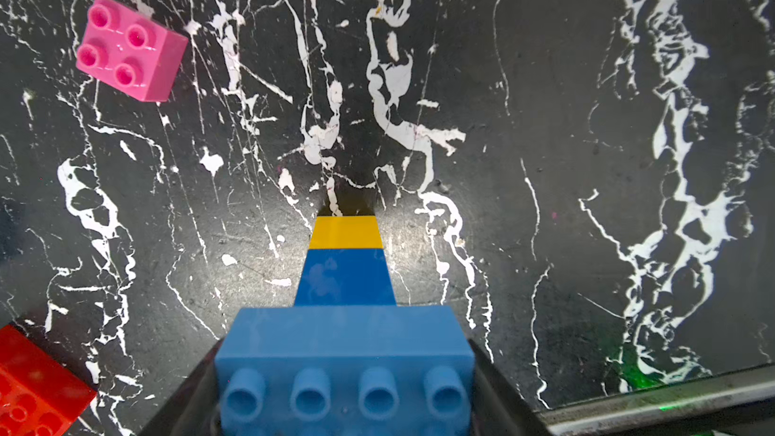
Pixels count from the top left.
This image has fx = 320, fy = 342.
- Suppose a sheet of paper hides the photo's right half. Would most of the pink brick at pixel (x=131, y=53) be hidden? Answer in JSON.
- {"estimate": "no"}
- To reach the pink brick at pixel (x=131, y=53) starting at the blue block at pixel (x=336, y=377), which would be the wrong way to move in the image, left or right? Answer in JSON.
- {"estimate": "right"}
- Sorting by position in the frame with the lowest in the image listed first, which of the pink brick at pixel (x=131, y=53) or the blue block at pixel (x=336, y=377) comes first? Answer in JSON.
- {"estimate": "the blue block"}
